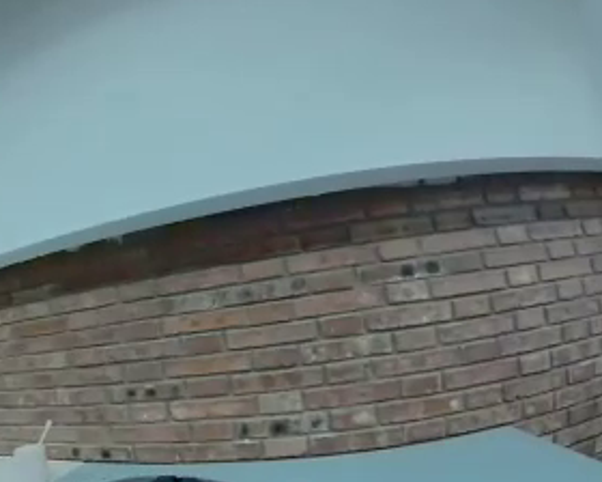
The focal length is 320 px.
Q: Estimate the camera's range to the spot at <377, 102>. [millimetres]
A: about 833 mm
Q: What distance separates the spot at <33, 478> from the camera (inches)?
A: about 16.8 in
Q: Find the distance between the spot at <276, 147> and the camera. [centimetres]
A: about 78.2 cm
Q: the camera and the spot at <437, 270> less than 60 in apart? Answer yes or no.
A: yes
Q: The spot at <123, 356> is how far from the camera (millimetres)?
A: about 725 mm
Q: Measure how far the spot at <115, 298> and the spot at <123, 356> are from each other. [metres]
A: about 0.166 m
